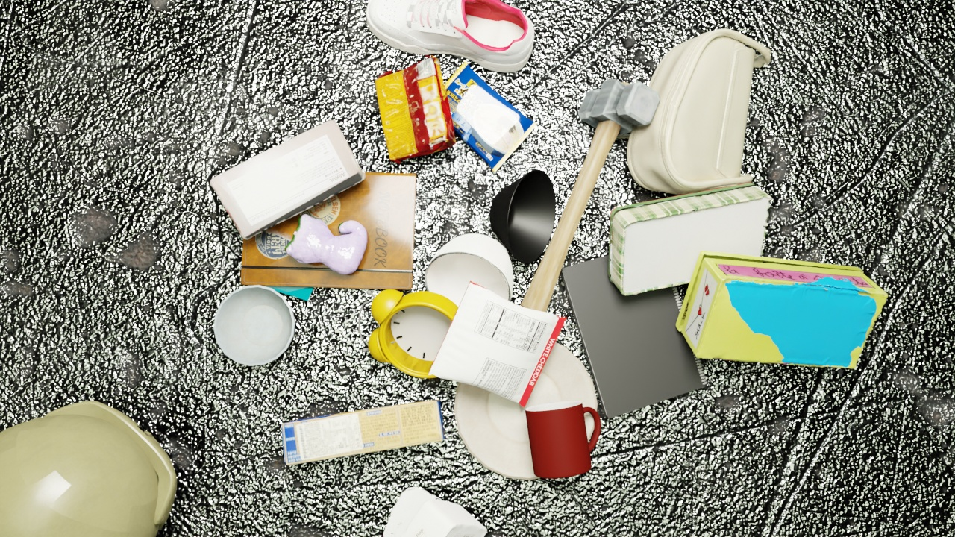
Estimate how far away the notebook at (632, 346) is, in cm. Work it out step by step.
Opposite edges: (606, 256), (653, 403)
True span ≈ 20.8 cm
Span in the image = √((653 − 606)² + (403 − 256)²) = 154 px
Focal length ≈ 680 px
Depth = focal length × true span ÷ span in the image = 680 × 20.8 ÷ 154 = 91.8 cm
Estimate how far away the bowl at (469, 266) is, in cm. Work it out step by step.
Opposite edges: (426, 269), (513, 269)
True span ≈ 11.3 cm
Span in the image = 513 − 426 = 87 px
Depth = focal length × true span ÷ span in the image = 680 × 11.3 ÷ 87 = 88.3 cm
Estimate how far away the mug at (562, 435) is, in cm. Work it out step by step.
Opposite edges: (562, 402), (562, 478)
True span ≈ 9.6 cm
Span in the image = 478 − 402 = 76 px
Depth = focal length × true span ÷ span in the image = 680 × 9.6 ÷ 76 = 85.9 cm
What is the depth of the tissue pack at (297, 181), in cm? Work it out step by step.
Opposite edges: (227, 210), (350, 148)
True span ≈ 18.5 cm
Span in the image = √((350 − 227)² + (210 − 148)²) = 138 px
Depth = focal length × true span ÷ span in the image = 680 × 18.5 ÷ 138 = 91.2 cm
